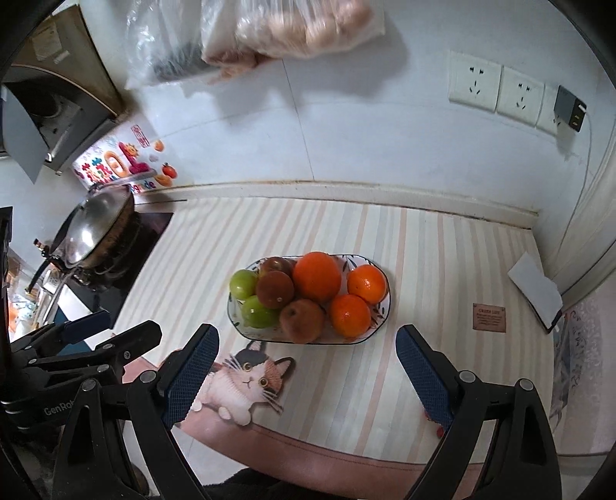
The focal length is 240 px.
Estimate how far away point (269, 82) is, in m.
0.33
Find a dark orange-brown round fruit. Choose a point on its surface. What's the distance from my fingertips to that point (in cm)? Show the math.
Where the fingertips would meet: at (308, 326), depth ≈ 12.9 cm
Dark orange-brown round fruit: at (317, 276), depth ≈ 34.9 cm
Ahead = object depth − fingertip depth = 34.9 − 12.9 = 22.0 cm
Right of the fingertips ≈ 1.6 cm
Down from the fingertips ≈ -1.3 cm
Total distance = √(ahead² + right² + down²) = √(22.0² + 1.6² + (-1.3)²) = 22.1 cm
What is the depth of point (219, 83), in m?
0.34
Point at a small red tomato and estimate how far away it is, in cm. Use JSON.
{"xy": [168, 169], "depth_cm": 59.6}
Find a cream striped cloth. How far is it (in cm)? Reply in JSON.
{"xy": [347, 398], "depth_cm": 31.0}
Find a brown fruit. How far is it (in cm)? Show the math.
Location: (302, 318)
Edges: (285, 335), (320, 307)
Apparent size = √((320 − 285)² + (335 − 307)²) = 45 px
Physical size ≈ 6.1 cm
Distance from the camera = focal length × physical size / apparent size = 240 × 6.1 / 45 = 32.5 cm
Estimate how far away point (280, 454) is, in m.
0.27
